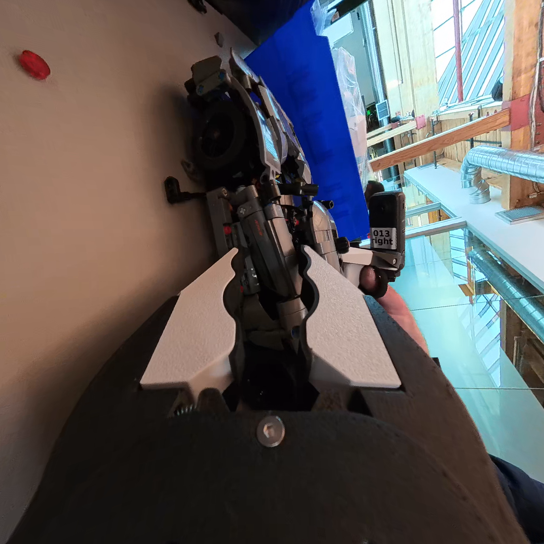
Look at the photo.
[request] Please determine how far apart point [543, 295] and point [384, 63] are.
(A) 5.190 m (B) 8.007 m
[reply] A
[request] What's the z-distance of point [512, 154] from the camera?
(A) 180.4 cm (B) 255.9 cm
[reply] B
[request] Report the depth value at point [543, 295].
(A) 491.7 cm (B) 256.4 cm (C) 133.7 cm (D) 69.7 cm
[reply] B
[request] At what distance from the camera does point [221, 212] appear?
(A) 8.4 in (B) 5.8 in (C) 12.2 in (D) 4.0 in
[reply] B
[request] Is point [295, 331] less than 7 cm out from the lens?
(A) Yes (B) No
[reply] B
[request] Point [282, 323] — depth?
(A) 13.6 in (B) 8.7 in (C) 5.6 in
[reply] C
